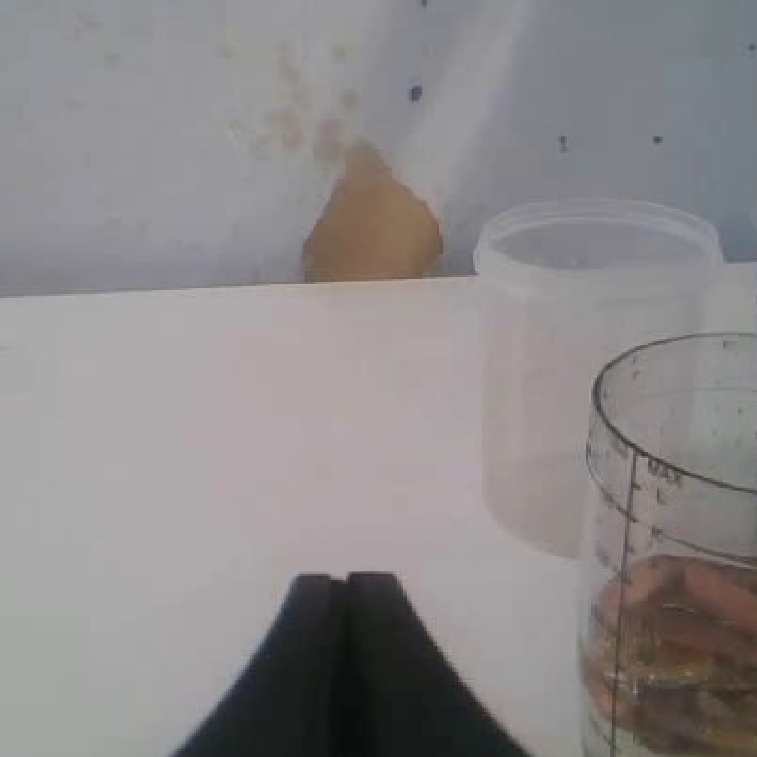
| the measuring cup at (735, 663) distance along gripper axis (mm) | 105 |
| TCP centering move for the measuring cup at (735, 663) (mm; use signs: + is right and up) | (106, -86) |
